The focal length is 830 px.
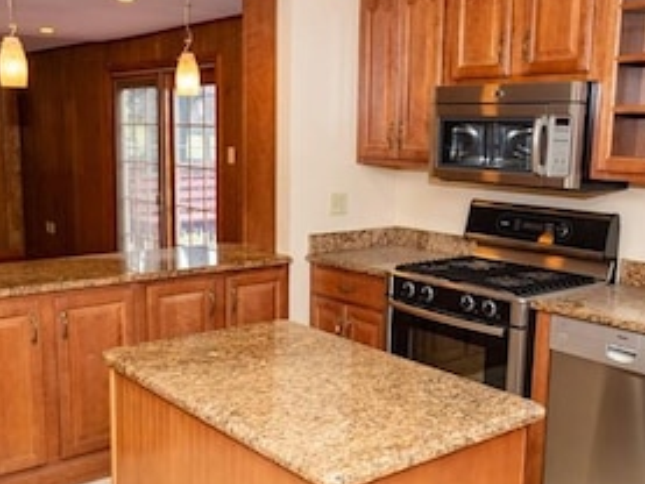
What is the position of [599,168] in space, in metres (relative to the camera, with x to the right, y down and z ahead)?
(1.08, -0.28, 3.16)

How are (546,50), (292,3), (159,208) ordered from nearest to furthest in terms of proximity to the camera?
(546,50), (292,3), (159,208)

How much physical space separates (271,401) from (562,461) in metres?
1.58

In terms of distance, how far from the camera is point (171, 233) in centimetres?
646

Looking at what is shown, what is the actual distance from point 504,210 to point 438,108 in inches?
22.3

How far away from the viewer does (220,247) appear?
4.38 metres

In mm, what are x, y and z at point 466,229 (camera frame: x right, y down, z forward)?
(710, -59, 4024)

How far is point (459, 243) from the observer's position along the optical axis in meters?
4.17

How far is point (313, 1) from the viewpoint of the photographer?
13.4 feet

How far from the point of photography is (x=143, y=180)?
686cm

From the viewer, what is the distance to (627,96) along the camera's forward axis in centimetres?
321

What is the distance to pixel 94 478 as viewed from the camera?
360 centimetres

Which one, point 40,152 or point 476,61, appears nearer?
point 476,61

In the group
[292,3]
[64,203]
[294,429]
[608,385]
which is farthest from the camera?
[64,203]

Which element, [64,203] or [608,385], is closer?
[608,385]

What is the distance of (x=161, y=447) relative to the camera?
2110 millimetres

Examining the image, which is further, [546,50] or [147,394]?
[546,50]

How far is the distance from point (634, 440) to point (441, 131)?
1.65m

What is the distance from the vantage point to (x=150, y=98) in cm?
670

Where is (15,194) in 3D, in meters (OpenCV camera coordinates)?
(-3.18, -0.47, 9.09)

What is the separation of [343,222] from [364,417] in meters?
2.62

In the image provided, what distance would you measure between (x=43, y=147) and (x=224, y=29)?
354cm

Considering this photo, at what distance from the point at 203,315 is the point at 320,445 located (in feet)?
7.65
